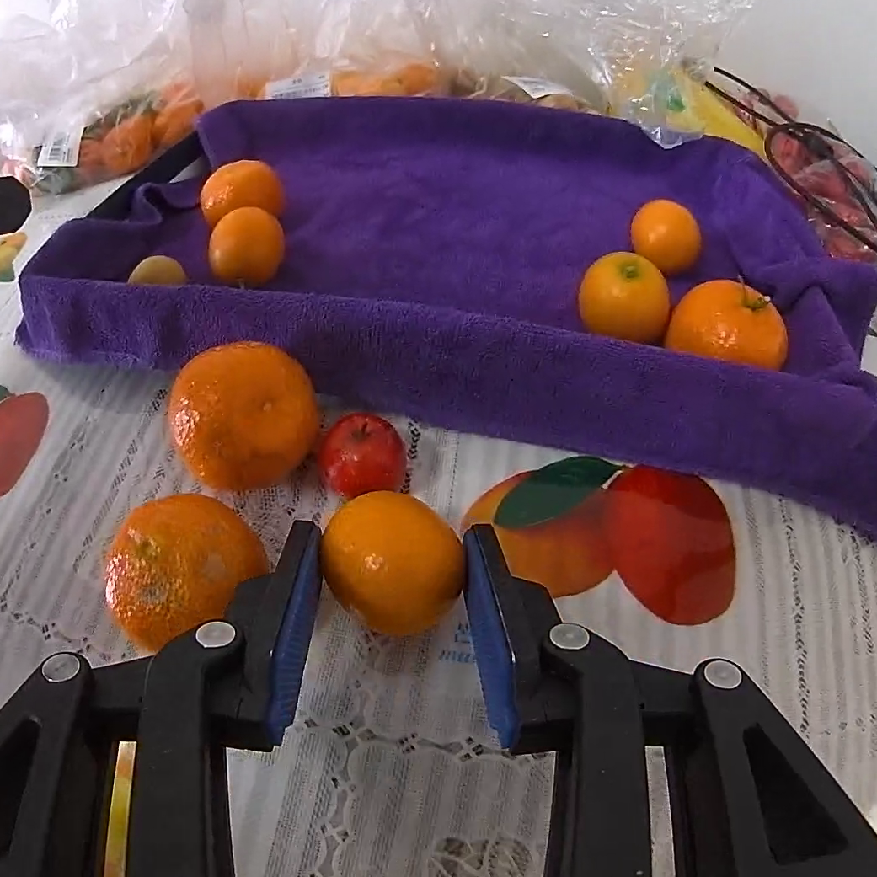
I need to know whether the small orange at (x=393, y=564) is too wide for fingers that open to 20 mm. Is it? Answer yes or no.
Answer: Yes
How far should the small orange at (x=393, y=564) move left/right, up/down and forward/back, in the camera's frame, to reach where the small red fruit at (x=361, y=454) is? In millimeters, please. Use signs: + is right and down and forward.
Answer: -8, -19, 35
